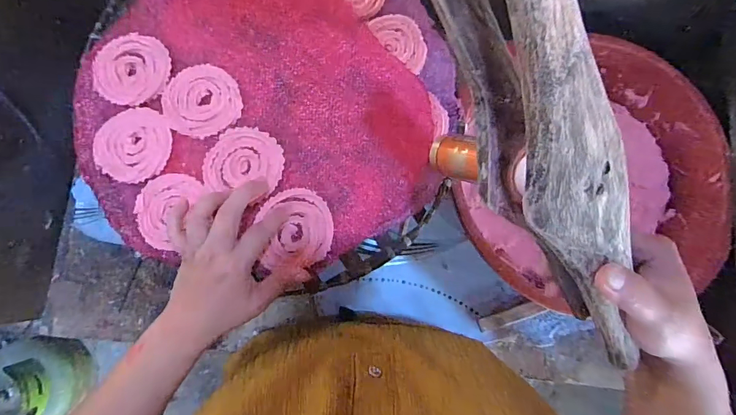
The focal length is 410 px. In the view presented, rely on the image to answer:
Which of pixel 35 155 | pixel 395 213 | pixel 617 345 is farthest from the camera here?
pixel 35 155

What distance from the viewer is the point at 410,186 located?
0.423 metres

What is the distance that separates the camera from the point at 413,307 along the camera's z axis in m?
0.621

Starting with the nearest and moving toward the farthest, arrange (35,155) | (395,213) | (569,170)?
1. (569,170)
2. (395,213)
3. (35,155)

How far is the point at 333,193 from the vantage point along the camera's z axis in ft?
1.374

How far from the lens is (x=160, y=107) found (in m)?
0.427

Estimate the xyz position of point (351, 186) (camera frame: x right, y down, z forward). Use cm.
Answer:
(-1.7, -2.2, 42.1)

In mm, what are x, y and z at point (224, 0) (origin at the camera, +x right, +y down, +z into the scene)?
(-157, -225, 444)

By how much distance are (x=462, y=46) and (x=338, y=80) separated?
24.1 centimetres

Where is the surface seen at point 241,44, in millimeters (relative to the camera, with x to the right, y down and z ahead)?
(-137, -176, 440)

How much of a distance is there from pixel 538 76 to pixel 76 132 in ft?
1.464

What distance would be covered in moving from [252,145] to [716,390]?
1.402ft

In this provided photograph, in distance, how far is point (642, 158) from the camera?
1.834 ft

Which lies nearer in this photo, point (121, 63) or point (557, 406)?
point (121, 63)

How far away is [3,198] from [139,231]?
246 mm

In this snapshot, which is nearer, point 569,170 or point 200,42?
point 569,170

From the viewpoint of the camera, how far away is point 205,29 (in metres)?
0.439

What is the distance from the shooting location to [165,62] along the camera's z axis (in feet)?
1.433

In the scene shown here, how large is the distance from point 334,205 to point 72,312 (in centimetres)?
46.6

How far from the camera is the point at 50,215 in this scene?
0.588 metres

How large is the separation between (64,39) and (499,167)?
643 millimetres

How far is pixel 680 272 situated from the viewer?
260 mm

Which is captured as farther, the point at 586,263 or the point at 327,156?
the point at 327,156
